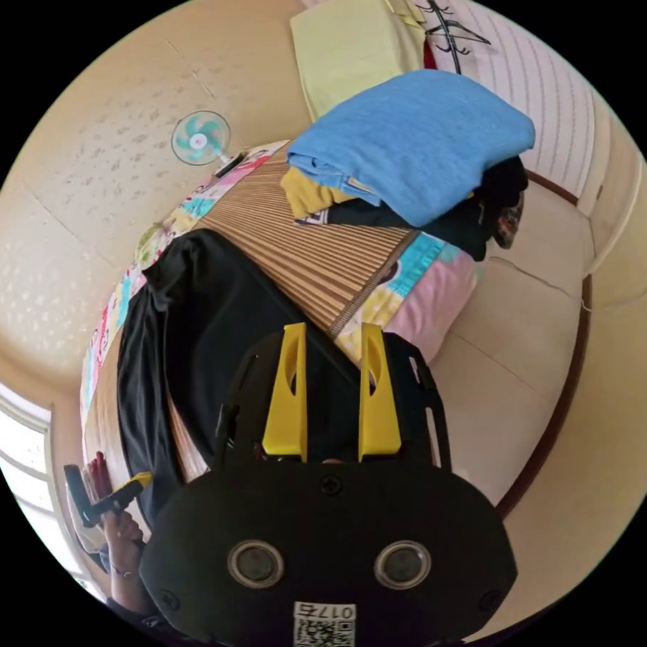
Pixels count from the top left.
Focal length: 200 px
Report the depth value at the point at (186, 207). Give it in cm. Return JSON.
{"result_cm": 91.0}
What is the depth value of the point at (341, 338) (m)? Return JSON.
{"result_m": 0.233}
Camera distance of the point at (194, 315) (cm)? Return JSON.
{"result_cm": 34.3}
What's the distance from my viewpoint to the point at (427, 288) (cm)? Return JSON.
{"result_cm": 22.9}
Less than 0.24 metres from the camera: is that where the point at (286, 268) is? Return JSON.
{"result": false}
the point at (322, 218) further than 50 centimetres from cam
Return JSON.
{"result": false}
